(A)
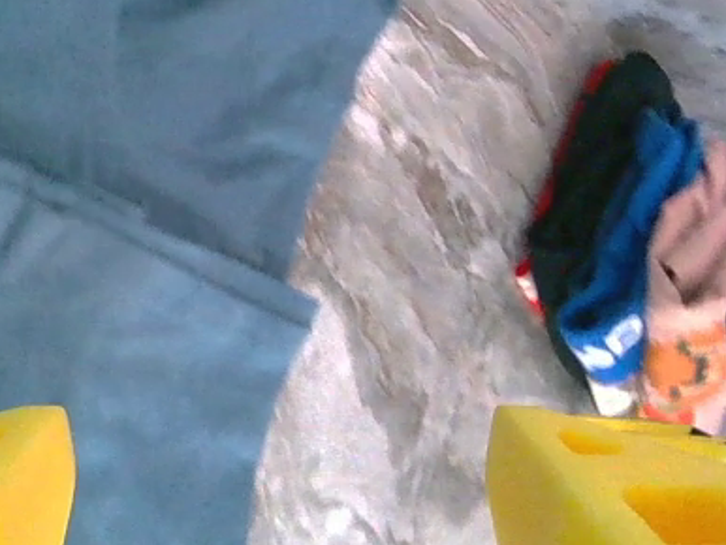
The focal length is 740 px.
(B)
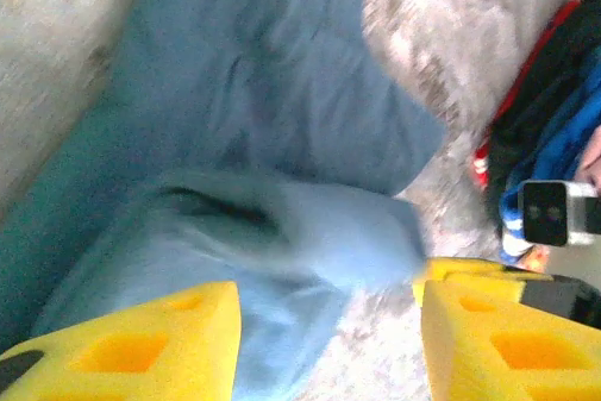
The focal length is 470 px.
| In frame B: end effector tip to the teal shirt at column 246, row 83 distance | 12.3 centimetres |
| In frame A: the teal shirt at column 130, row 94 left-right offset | 5.8 centimetres left |
